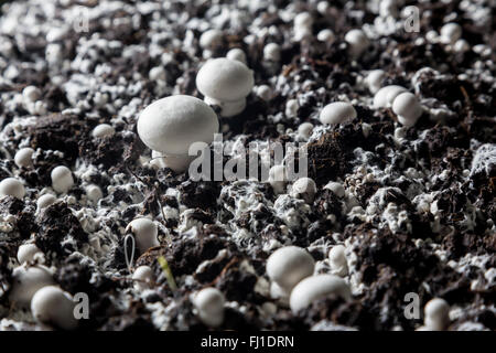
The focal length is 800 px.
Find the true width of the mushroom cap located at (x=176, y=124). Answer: It measures about 3.2 centimeters.
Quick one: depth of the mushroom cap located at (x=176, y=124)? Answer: Maybe 31.6 centimeters.
